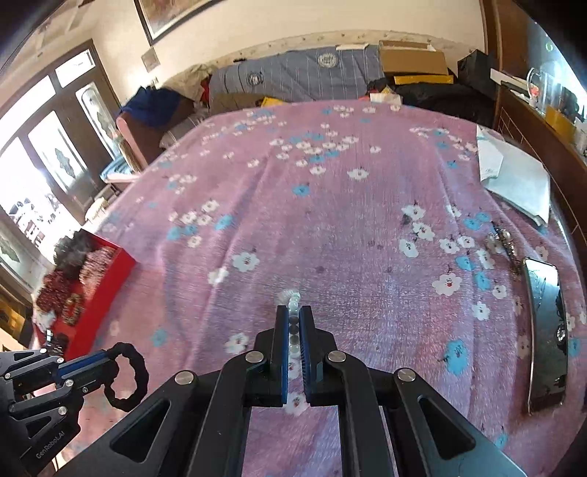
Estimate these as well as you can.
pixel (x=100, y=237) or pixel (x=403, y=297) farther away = Pixel (x=100, y=237)
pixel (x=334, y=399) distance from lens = 6.6 centimetres
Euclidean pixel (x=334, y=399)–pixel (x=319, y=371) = 1.2 centimetres
